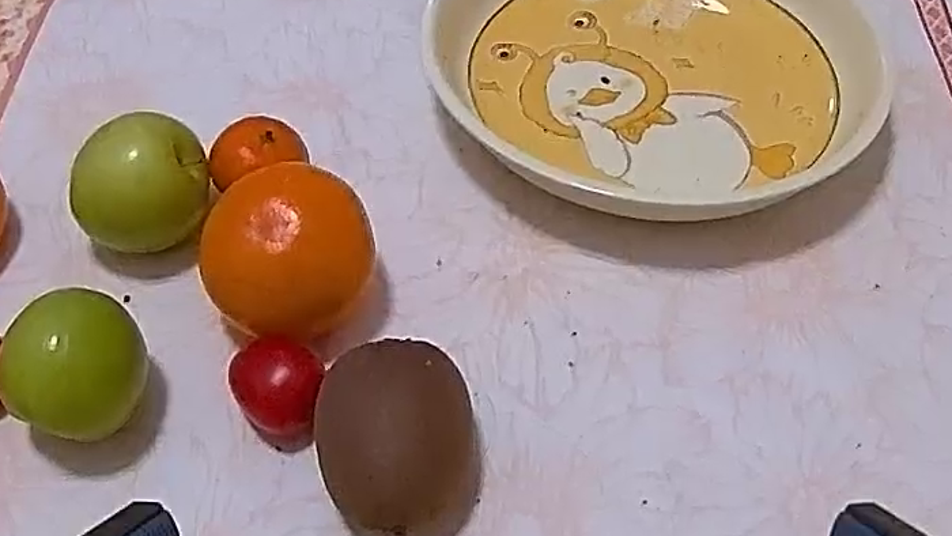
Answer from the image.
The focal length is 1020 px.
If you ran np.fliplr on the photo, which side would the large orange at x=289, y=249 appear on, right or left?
right
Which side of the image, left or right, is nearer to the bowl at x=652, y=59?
right
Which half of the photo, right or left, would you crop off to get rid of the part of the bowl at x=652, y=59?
right
